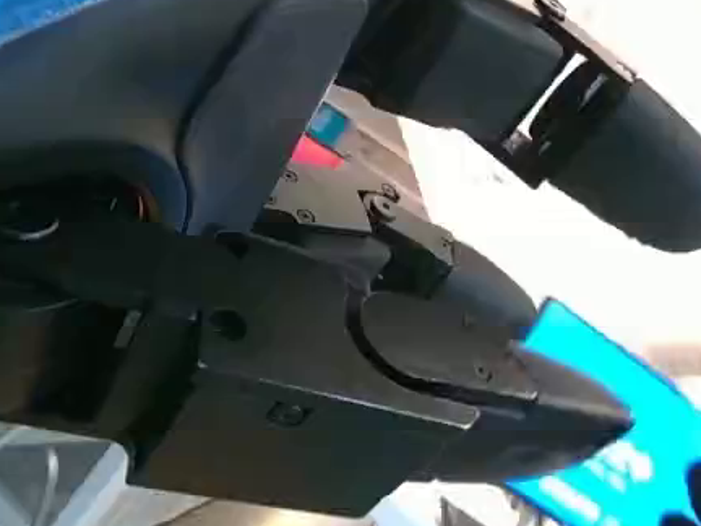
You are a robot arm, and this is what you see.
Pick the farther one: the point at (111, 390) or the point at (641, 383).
The point at (641, 383).
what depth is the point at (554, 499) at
107.2 centimeters.
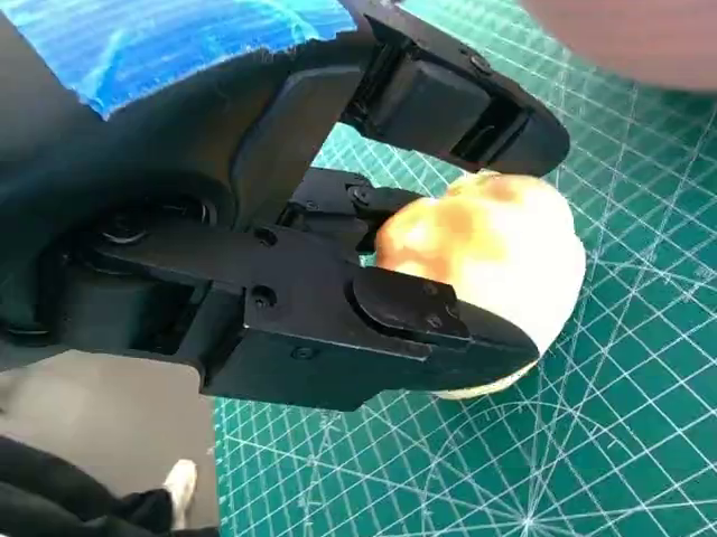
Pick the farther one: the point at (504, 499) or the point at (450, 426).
The point at (450, 426).
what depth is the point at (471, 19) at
27.1 centimeters.
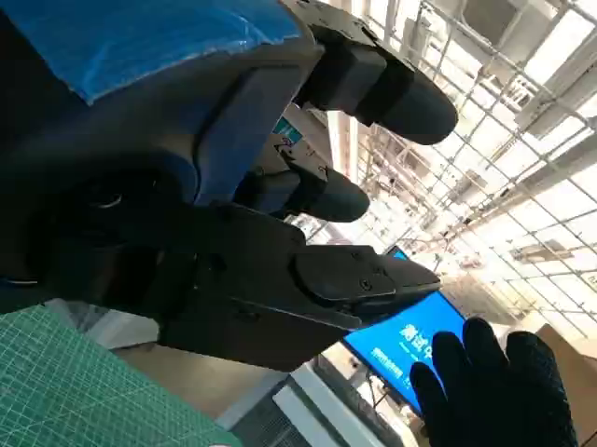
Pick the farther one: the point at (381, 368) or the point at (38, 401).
The point at (381, 368).
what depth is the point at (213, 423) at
51.4 centimeters.
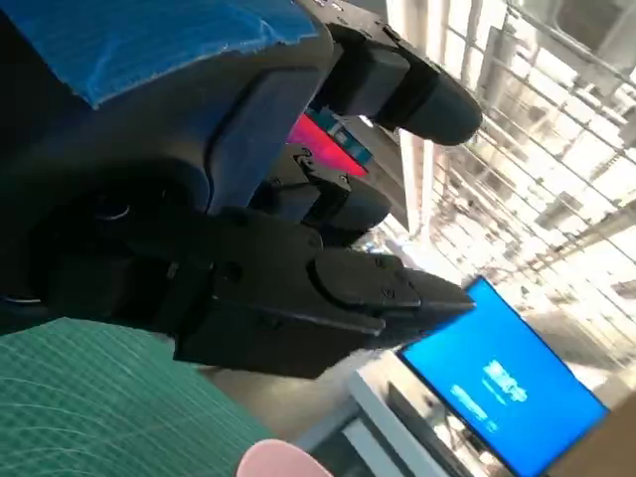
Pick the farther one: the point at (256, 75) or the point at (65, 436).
The point at (65, 436).
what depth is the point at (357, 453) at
101.1 centimeters.
